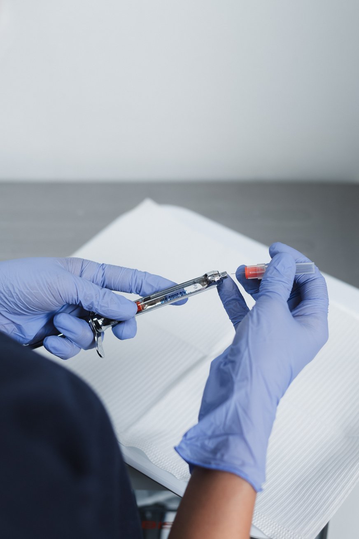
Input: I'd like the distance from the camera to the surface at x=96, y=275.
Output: 668 mm
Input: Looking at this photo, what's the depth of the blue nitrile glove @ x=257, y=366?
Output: 521 mm
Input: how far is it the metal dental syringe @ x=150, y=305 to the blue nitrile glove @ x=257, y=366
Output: 135 mm
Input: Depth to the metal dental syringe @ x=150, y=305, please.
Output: 621 mm
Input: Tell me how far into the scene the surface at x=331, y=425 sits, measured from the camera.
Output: 616 mm
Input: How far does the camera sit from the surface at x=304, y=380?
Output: 655 mm
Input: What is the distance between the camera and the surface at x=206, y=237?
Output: 804 mm
